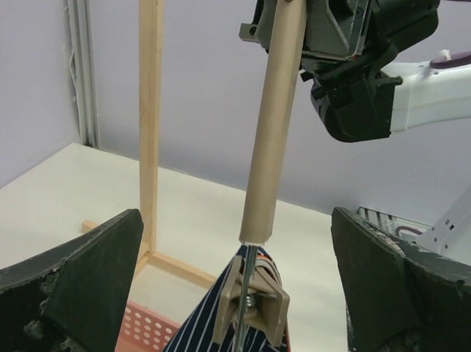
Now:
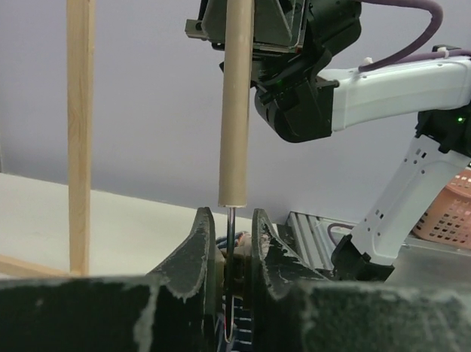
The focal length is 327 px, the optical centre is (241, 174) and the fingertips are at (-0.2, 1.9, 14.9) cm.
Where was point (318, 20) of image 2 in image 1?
[385, 11]
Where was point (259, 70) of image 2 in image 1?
[314, 64]
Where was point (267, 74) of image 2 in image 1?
[323, 68]
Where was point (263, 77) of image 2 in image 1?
[319, 70]
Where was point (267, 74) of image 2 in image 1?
[324, 68]
